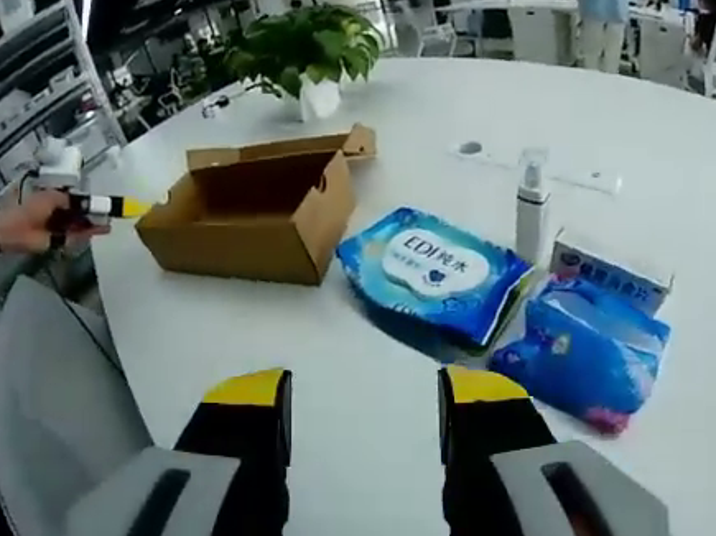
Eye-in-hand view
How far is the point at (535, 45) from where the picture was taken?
227.4cm.
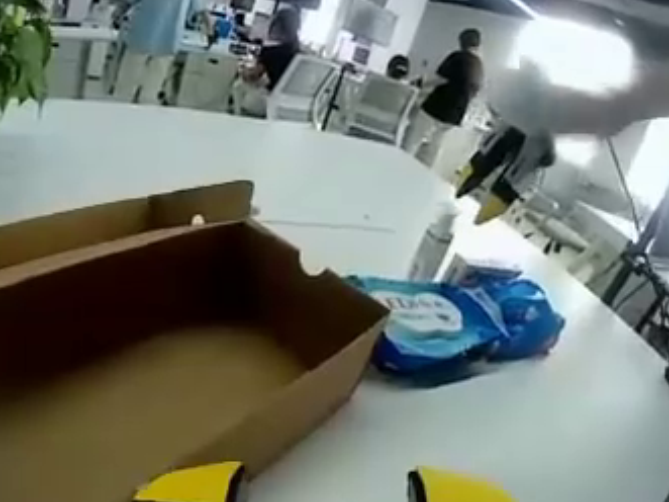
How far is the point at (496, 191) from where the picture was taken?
45.9cm.
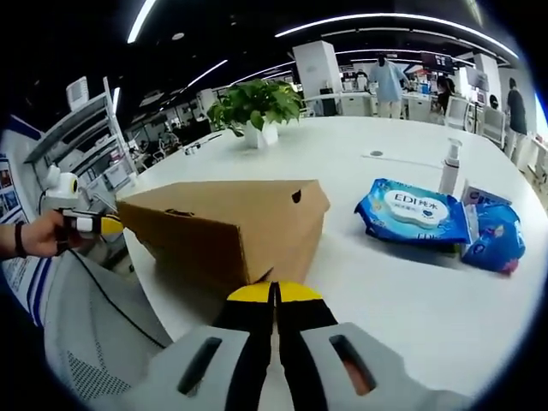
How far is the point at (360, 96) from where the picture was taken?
237.2cm.
